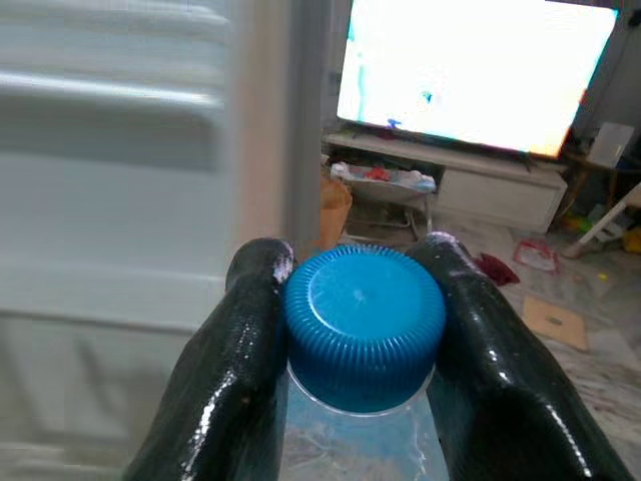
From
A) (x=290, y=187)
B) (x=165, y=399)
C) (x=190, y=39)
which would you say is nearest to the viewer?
(x=165, y=399)

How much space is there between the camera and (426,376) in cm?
7.2

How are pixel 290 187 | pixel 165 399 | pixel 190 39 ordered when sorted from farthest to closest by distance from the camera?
pixel 290 187
pixel 190 39
pixel 165 399

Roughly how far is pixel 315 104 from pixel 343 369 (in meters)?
0.295

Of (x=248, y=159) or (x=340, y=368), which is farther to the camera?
(x=248, y=159)

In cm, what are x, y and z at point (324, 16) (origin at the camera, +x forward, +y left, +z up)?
(29.6, -0.2, 16.0)

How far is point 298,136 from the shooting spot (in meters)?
0.343

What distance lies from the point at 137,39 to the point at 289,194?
0.533 ft

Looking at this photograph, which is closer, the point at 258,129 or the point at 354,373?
the point at 354,373

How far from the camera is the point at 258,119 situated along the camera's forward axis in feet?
0.931

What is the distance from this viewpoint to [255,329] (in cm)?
6.5

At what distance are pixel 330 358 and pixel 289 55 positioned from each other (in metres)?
0.279

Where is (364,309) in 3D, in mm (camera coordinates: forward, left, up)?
(72, -8, -13)

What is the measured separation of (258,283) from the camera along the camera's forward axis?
0.075 m

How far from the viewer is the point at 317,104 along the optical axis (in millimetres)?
333

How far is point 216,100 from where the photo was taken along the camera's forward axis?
10.32 inches

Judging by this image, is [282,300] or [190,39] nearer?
[282,300]

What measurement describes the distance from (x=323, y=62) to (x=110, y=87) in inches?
6.00

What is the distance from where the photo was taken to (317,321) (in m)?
0.070

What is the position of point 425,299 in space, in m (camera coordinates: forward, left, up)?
(0.074, -0.019, -0.011)

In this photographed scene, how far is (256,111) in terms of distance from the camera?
278 mm

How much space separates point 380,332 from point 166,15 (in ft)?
0.806

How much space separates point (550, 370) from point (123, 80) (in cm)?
28.6
